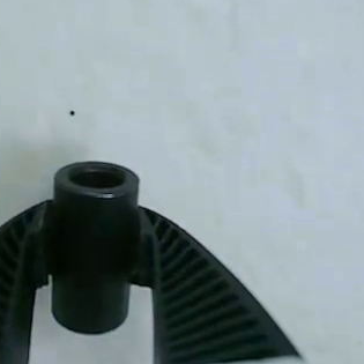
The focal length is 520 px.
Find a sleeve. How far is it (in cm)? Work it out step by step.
Location: (93, 259)
Endpoints: (85, 162), (107, 332)
Span in the image = sqrt((107 - 85)**2 + (332 - 162)**2) = 171 px
Actual span ~ 4.1 cm
Distance = focal length * actual span / span in the image = 520 * 4.1 / 171 = 12.5 cm
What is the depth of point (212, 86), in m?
0.13
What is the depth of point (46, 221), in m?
0.12
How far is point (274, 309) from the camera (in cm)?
14.0
